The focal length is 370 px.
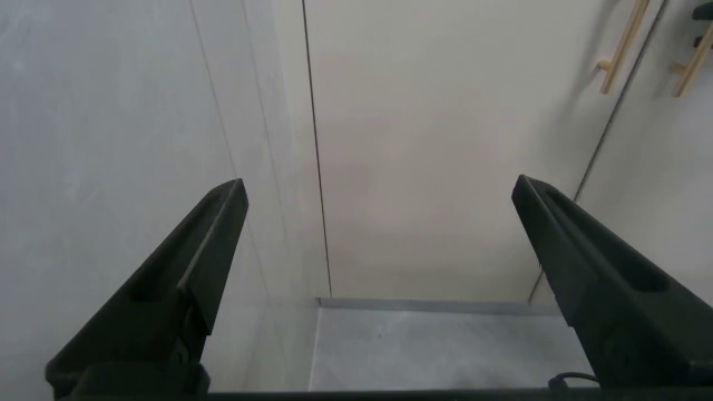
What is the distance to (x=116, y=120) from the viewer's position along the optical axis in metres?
0.172

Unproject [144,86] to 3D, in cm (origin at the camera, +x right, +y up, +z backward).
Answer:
(-11.3, 6.3, -19.2)

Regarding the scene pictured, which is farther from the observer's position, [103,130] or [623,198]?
[623,198]

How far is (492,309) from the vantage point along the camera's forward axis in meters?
0.837

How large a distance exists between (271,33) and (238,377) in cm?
39.1

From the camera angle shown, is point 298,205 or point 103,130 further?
point 298,205

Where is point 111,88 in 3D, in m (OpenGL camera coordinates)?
(-0.115, 0.055, -0.169)

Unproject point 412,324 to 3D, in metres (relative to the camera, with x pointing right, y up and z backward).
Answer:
(0.130, -0.273, -0.823)

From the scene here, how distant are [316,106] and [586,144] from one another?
0.424m

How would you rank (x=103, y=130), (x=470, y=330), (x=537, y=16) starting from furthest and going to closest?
(x=470, y=330)
(x=537, y=16)
(x=103, y=130)

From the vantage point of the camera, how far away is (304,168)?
2.008 feet

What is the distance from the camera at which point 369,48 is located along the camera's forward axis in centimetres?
48.7

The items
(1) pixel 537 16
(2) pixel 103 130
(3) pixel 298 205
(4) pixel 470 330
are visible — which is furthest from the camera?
(4) pixel 470 330

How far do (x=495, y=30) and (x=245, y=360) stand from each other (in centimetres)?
49.3

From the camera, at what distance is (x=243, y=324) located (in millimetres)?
358

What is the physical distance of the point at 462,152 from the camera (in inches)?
22.83

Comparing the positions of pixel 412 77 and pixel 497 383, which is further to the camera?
pixel 497 383

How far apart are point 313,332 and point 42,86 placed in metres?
0.717

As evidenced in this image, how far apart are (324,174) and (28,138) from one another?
0.495m

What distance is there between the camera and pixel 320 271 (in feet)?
2.539

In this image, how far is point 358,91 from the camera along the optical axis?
52.7cm

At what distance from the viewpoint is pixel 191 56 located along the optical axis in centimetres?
24.0

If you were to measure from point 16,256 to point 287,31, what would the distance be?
43.2cm
